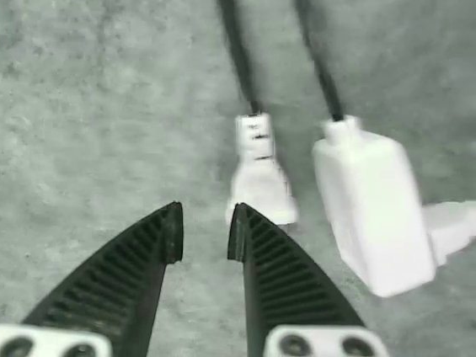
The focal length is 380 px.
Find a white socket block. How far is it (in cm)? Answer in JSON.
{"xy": [368, 188], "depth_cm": 11.6}
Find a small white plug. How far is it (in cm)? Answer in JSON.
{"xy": [259, 184], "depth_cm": 14.1}
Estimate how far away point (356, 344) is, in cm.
7.2
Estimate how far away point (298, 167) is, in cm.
14.1
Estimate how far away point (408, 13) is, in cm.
12.6
